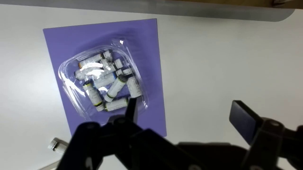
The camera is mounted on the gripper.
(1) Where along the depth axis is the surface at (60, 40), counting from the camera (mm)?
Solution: 400
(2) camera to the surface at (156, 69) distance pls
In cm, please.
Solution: 45.0
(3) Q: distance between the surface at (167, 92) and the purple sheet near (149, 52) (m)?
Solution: 0.120
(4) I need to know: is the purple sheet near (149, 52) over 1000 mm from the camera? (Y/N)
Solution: N
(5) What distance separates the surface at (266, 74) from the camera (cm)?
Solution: 50.0
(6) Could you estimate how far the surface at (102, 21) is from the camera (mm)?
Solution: 401
